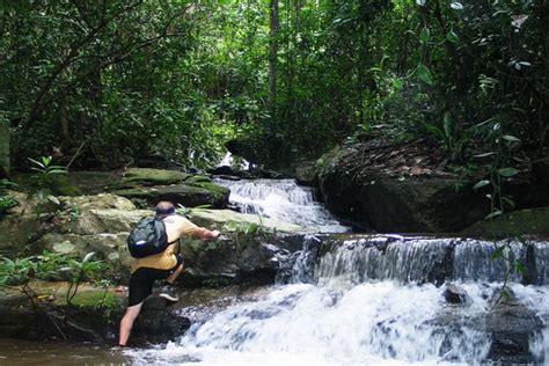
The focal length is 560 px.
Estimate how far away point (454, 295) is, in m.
6.39
